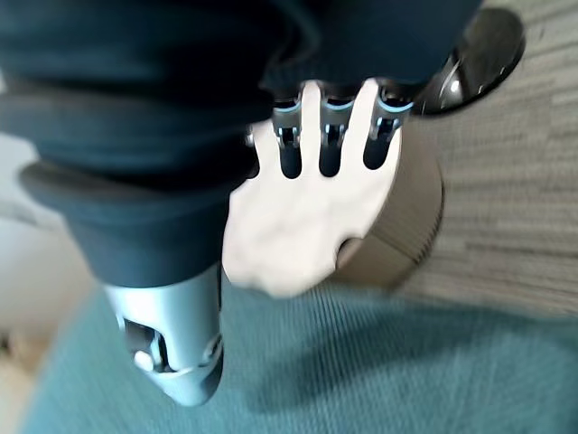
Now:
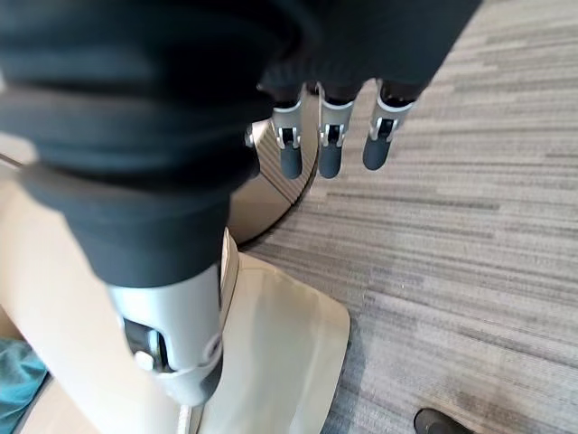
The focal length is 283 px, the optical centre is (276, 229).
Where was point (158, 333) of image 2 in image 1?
on the gripper
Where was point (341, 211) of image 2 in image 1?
[505, 263]
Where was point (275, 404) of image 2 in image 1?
out of view
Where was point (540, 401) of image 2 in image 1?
out of view
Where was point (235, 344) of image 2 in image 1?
out of view
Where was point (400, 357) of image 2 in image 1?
out of view
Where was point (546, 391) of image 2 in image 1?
out of view
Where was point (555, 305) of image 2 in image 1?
out of view
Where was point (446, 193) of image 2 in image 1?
out of view
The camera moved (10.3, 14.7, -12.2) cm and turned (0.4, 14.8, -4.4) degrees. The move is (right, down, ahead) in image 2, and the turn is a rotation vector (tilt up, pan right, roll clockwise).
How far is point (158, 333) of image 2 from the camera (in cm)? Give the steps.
Same point in image 1: it moves with the camera, so can't triangulate
Depth ≈ 6.5 cm
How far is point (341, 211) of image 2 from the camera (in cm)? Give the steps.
Same point in image 1: (505, 263)
Lens distortion: small
With the camera's turn undone = (505, 263) rotated by (-0.4, -14.8, 4.4) degrees = (401, 272)
Shift in y = 272 − 211 = 61 px
Pixels from centre = 272 − 229 = 43 px
Depth = (focal length × move down − pixels from centre × move ahead) ÷ shift = (283 × 14.7 − 43 × (-12.2)) ÷ 61 = (4160.1 − (-524.6)) ÷ 61 = 4684.7 ÷ 61 = 76.8 cm
